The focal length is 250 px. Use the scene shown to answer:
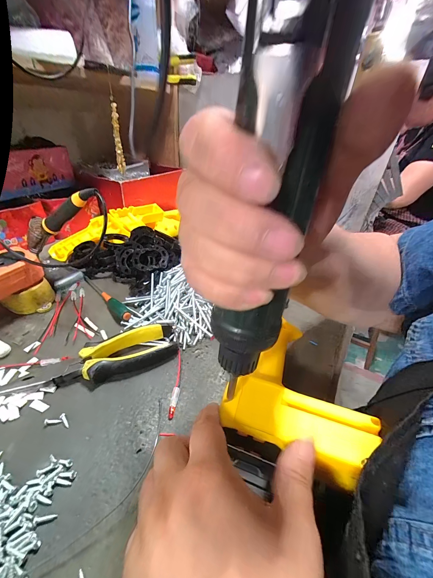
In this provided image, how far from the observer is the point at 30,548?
0.14 metres

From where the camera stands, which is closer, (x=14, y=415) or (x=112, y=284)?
(x=14, y=415)

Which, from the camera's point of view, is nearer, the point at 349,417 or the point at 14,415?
the point at 349,417

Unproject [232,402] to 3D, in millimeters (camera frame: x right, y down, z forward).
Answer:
(12, 90, 190)

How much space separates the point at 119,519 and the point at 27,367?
0.18 metres

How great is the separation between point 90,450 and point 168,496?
0.349 ft

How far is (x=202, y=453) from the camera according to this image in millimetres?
137

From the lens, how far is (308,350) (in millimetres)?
309

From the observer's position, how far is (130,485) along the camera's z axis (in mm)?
177

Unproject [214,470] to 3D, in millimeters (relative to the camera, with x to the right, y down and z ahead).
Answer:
(-2, 97, 126)

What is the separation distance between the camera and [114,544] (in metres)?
0.15

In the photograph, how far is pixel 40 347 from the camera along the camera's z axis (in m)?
0.28

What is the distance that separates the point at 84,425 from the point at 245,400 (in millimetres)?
148

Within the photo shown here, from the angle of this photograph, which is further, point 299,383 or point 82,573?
point 299,383

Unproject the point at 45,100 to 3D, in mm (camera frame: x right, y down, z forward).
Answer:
(-440, -476, 623)

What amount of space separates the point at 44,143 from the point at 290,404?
2.574 ft

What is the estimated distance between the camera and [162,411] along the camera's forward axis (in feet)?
0.75

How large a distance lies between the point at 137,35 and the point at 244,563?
34.39 inches

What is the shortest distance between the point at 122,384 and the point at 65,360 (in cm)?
6.8

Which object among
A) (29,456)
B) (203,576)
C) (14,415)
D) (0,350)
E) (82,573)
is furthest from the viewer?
(0,350)

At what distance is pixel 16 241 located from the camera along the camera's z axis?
0.48 m

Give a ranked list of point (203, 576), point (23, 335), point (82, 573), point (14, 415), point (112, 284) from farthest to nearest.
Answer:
point (112, 284)
point (23, 335)
point (14, 415)
point (82, 573)
point (203, 576)

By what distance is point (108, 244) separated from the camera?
0.45 metres
